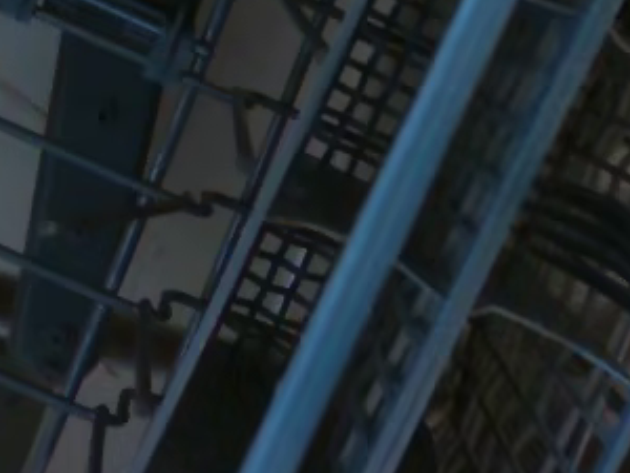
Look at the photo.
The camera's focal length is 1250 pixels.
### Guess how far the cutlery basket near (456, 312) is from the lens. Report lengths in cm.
24 cm

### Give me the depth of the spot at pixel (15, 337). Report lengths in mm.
419 mm

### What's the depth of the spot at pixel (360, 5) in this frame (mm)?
234 mm

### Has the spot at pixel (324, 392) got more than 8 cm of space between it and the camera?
Yep

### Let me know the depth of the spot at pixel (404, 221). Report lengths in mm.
153 mm

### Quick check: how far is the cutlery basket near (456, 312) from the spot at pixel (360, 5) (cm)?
6 cm

